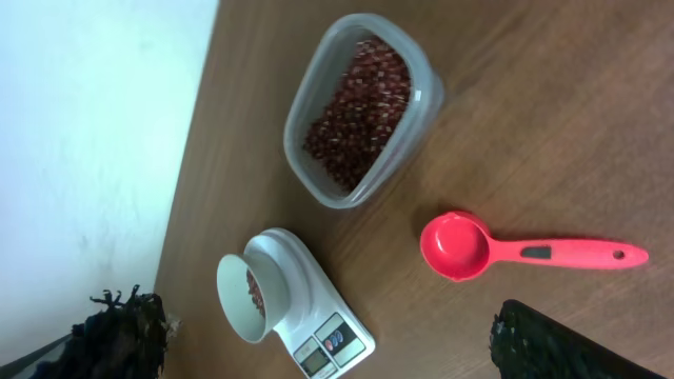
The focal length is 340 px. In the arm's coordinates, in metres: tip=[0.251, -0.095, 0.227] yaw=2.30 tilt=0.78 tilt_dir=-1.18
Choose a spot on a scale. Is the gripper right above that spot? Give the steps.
Scale: at (329, 341)
Going straight down, the gripper lands at: (543, 192)
Gap right in the picture ≈ -0.218 m
Gap up in the picture ≈ -0.226 m
Picture right, in the arm's axes = (cos(yaw), sin(yaw)) = (cos(2.30), sin(2.30)) = (-0.666, 0.746)
Picture up, in the arm's axes = (-sin(yaw), cos(yaw)) = (-0.746, -0.666)
Move = gap right · picture right + gap up · picture up = -0.218 · (-0.666, 0.746) + (-0.226) · (-0.746, -0.666) = (0.314, -0.012) m
New position = tip + move = (0.251, -0.095) + (0.314, -0.012) = (0.565, -0.107) m
Length of the move = √(0.314² + (-0.012)²) = 0.314 m
Lined up (within 0.02 m)? 0.314 ≥ 0.02, so no
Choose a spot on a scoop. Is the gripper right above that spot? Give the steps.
Scoop: at (459, 247)
Going straight down, the gripper lands at: (543, 192)
Gap right in the picture ≈ -0.060 m
Gap up in the picture ≈ -0.058 m
Picture right, in the arm's axes = (cos(yaw), sin(yaw)) = (cos(2.30), sin(2.30)) = (-0.666, 0.746)
Picture up, in the arm's axes = (-sin(yaw), cos(yaw)) = (-0.746, -0.666)
Move = gap right · picture right + gap up · picture up = -0.060 · (-0.666, 0.746) + (-0.058) · (-0.746, -0.666) = (0.083, -0.006) m
New position = tip + move = (0.251, -0.095) + (0.083, -0.006) = (0.334, -0.101) m
Length of the move = √(0.083² + (-0.006)²) = 0.083 m
Lined up (within 0.02 m)? 0.083 ≥ 0.02, so no
